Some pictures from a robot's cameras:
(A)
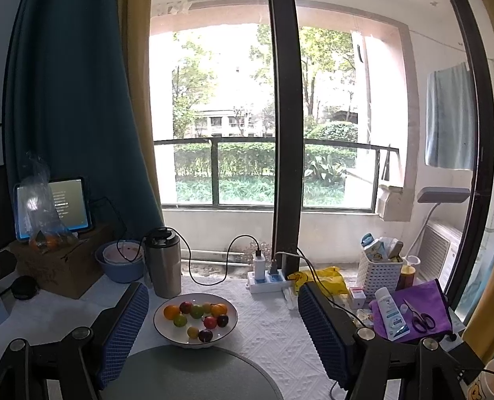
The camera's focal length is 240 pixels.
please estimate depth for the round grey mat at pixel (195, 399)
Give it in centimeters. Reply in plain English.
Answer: 28.2 cm from the camera.
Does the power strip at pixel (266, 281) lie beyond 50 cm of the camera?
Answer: Yep.
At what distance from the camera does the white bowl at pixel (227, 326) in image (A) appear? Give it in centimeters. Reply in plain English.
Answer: Roughly 45.7 cm from the viewpoint.
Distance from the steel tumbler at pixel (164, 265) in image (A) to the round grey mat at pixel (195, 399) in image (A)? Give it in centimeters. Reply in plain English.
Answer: About 32.1 cm apart.
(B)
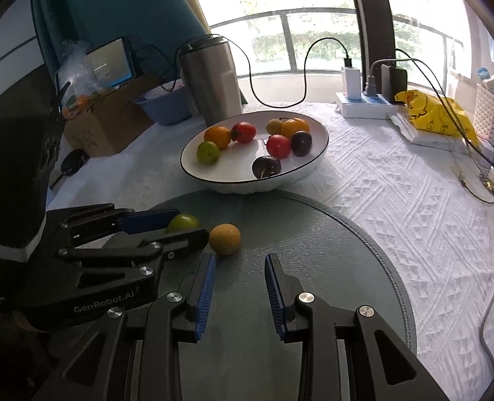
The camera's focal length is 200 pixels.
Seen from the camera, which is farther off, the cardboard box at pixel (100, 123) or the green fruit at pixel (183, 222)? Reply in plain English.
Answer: The cardboard box is the more distant one.
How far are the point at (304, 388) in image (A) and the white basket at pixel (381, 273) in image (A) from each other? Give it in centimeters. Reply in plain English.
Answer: It's about 32.4 cm.
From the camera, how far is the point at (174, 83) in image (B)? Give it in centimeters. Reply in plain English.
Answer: 41.6 cm from the camera.
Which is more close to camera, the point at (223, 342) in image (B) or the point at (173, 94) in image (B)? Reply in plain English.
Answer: The point at (223, 342) in image (B) is nearer the lens.
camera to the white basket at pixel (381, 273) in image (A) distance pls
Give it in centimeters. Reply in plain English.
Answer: Roughly 49.8 cm from the viewpoint.
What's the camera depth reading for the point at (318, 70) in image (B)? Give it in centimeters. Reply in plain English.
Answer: That's 144.4 cm.
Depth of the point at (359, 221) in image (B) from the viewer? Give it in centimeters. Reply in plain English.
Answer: Approximately 15.5 cm.
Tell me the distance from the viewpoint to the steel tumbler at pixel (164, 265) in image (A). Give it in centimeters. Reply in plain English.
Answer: About 53.2 cm.
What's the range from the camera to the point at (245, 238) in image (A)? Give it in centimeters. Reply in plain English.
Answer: 207.2 cm from the camera.
